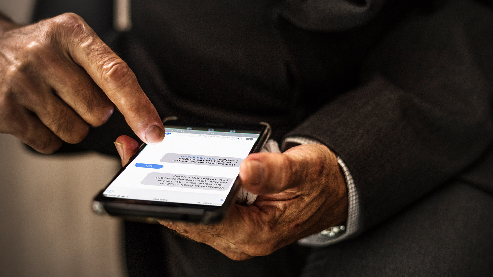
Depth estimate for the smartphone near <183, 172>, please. The smartphone near <183, 172> sits about 254 mm away.
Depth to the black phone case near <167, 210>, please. Somewhere near 214 mm.
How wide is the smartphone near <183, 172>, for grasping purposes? My estimate is 79 mm.
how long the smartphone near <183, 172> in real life Around 139 mm, longest side.
